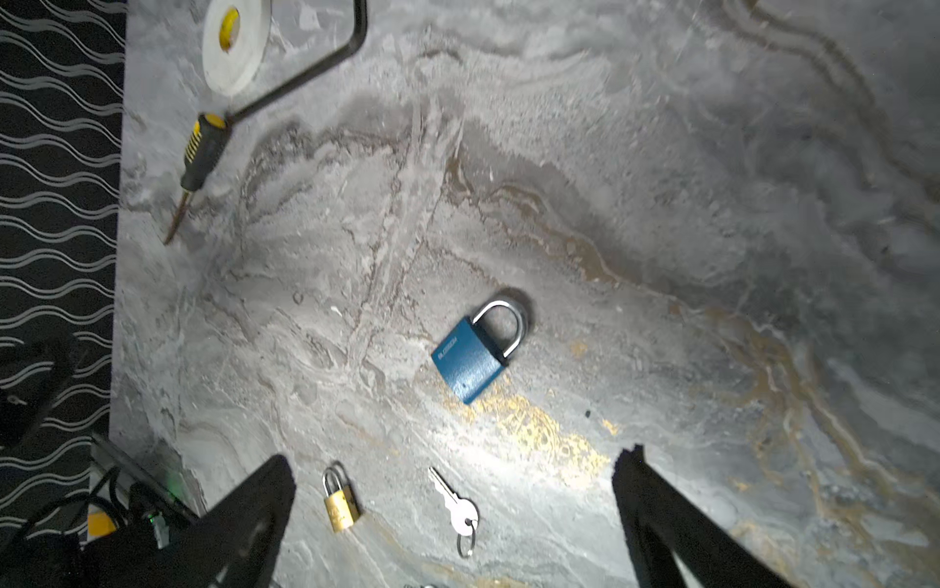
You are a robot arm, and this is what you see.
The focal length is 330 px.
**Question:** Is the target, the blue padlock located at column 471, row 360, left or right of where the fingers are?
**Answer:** right

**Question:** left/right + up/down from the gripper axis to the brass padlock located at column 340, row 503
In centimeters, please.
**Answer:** 8.3 cm left and 16.1 cm down

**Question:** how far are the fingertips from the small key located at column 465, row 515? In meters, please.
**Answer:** 0.140 m

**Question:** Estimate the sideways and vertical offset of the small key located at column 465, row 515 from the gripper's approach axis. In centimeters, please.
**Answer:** 0.9 cm right and 12.6 cm down

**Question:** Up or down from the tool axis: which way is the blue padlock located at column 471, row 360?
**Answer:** down

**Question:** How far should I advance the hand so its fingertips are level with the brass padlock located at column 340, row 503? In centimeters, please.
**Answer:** 9.2 cm

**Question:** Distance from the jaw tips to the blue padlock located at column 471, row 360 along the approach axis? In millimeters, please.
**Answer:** 91 mm

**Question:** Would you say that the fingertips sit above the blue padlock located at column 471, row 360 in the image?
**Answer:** no

